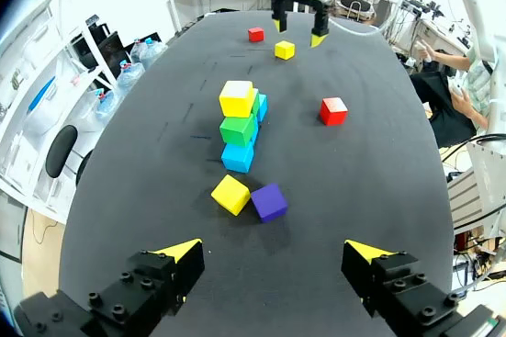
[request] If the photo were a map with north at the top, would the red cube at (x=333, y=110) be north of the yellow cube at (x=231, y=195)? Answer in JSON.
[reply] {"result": "yes"}
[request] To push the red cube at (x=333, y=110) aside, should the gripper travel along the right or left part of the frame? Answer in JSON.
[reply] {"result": "right"}
